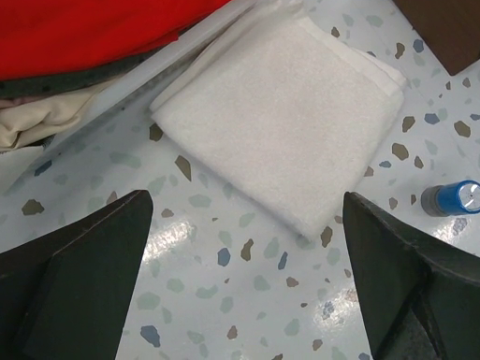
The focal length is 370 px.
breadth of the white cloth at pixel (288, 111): 18.2 centimeters
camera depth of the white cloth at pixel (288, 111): 33.2 centimeters
